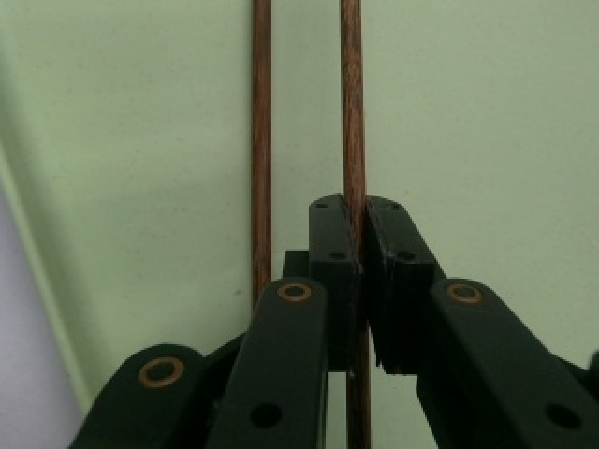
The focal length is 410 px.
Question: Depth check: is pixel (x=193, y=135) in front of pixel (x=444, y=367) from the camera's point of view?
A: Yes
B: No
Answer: B

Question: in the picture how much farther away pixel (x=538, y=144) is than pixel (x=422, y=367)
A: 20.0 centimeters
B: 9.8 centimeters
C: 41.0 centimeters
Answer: B

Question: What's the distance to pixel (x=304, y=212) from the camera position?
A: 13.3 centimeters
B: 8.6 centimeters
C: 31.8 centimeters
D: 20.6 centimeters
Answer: A

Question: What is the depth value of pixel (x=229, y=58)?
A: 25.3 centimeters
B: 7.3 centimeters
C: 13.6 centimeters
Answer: C

